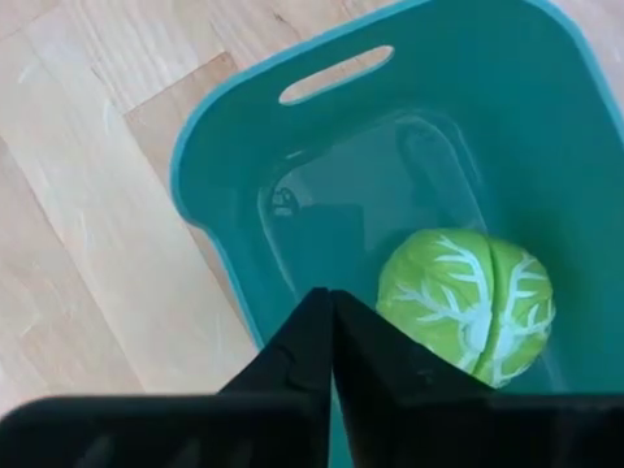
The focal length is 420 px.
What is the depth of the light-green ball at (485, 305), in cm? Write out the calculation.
Real size ≈ 4.9 cm
Edge pixels: (398, 248), (545, 344)
Apparent size = sqrt((545 - 398)^2 + (344 - 248)^2) = 176 px
Distance from the camera = focal length * real size / apparent size = 420 * 4.9 / 176 = 11.7 cm
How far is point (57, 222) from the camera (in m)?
0.166
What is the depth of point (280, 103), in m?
0.121
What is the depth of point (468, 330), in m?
0.113
